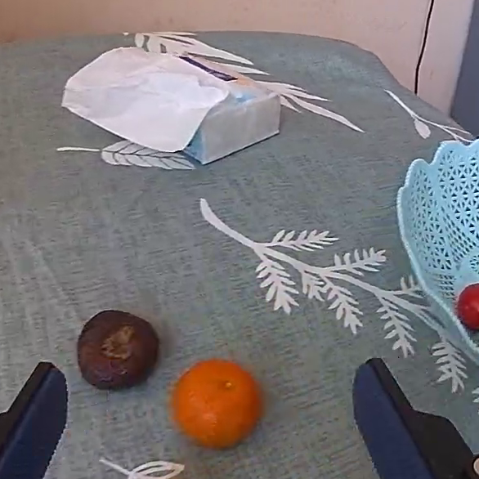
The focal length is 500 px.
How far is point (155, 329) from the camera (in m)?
0.267
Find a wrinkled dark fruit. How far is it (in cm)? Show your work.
Position in the image: (119, 350)
Opposite edges: (76, 350), (159, 350)
Size in pixels = 159 - 76 = 83 px
Actual size: about 4.0 cm
Depth = focal length * actual size / size in pixels = 500 * 4.0 / 83 = 24.1 cm
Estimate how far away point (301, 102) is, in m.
0.490
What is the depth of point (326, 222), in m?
0.349
